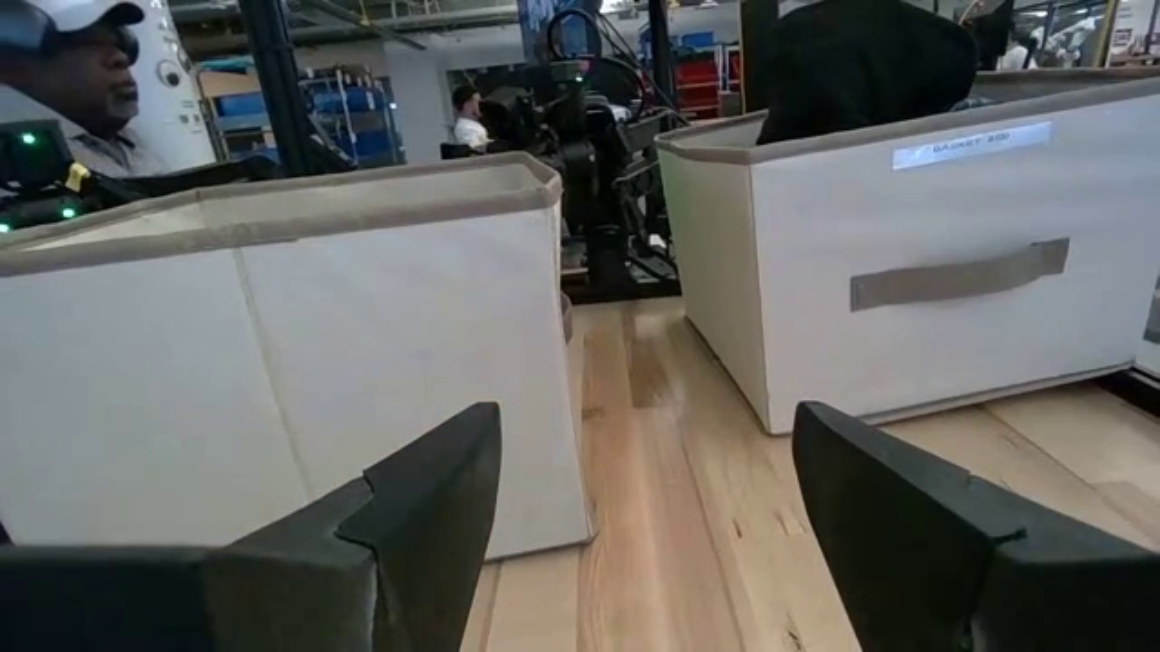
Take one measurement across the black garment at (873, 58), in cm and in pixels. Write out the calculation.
True span: about 16.7 cm
Endpoints: (765, 77), (972, 41)
Apparent span = sqrt((972 - 765)^2 + (77 - 41)^2) = 210 px
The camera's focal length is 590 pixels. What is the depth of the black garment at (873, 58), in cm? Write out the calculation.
Distance from the camera = focal length * true span / apparent span = 590 * 16.7 / 210 = 46.9 cm
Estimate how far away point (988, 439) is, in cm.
38.3
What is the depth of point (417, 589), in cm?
6.9
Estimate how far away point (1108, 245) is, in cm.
40.0
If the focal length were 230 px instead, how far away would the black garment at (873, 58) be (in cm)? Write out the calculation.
Distance from the camera = focal length * true span / apparent span = 230 * 16.7 / 210 = 18.3 cm
